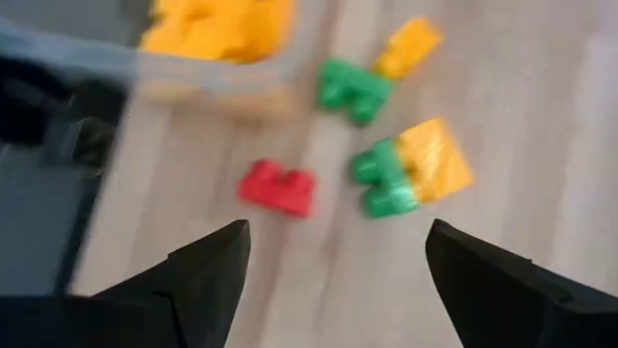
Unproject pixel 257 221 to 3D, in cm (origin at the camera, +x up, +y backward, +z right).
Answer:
(-4.4, -29.9, -4.8)

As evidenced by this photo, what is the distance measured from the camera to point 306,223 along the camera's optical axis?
0.297m

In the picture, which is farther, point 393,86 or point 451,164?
point 393,86

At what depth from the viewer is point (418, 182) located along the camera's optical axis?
0.264 metres

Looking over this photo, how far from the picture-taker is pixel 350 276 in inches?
11.45

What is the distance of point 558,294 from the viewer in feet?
0.196

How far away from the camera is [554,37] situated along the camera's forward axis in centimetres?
30.2

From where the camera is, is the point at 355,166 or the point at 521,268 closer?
the point at 521,268

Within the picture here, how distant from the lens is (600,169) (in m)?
0.288

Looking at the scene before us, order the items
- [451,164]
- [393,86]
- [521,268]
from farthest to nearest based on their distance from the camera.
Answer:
1. [393,86]
2. [451,164]
3. [521,268]

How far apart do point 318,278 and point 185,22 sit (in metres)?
0.265

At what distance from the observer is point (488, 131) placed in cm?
29.6

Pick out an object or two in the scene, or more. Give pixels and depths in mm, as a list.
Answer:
- green block (354, 88): 277 mm
- small yellow block (409, 46): 277 mm
- red block (278, 187): 269 mm

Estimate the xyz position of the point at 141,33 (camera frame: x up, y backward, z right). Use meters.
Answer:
(0.139, -0.317, -0.166)

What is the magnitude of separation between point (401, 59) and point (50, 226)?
36.4cm

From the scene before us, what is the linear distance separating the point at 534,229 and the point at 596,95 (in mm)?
138

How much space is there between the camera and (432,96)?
30.2 centimetres

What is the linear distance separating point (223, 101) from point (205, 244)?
0.231 m
